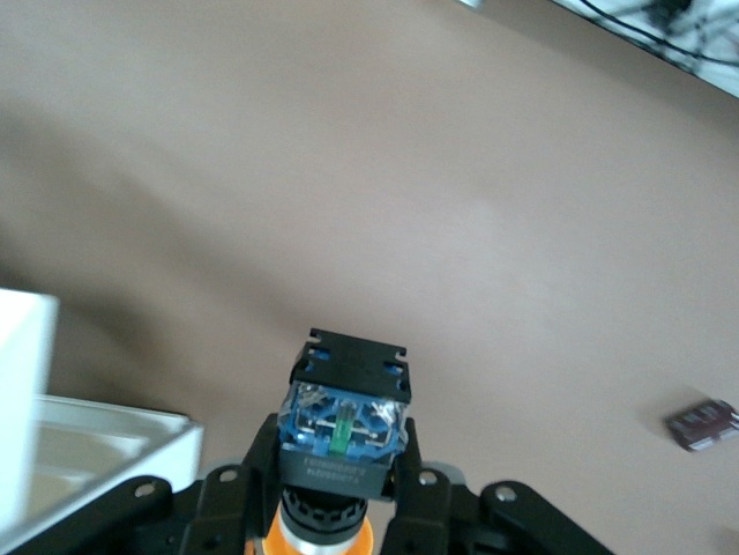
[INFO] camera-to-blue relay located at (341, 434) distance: 12.3 cm.
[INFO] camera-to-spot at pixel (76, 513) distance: 10.2 cm.
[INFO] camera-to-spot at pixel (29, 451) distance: 26.3 cm.
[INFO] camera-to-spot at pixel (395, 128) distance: 45.1 cm.
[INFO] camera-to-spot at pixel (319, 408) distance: 12.2 cm.
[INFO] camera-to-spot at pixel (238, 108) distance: 46.4 cm.
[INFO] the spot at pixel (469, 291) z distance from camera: 44.6 cm.
